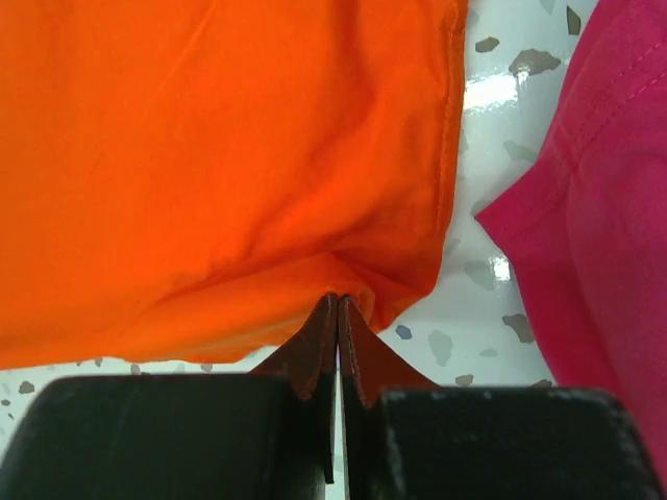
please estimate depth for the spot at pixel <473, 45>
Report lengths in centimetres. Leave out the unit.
19.0
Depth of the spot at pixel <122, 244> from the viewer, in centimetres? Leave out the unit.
26.1
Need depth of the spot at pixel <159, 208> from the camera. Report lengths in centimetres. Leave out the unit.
25.0
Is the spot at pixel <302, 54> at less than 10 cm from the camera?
Nope.
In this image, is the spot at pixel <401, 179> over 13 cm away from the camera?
Yep.
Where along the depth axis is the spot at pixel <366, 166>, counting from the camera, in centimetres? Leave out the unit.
20.5
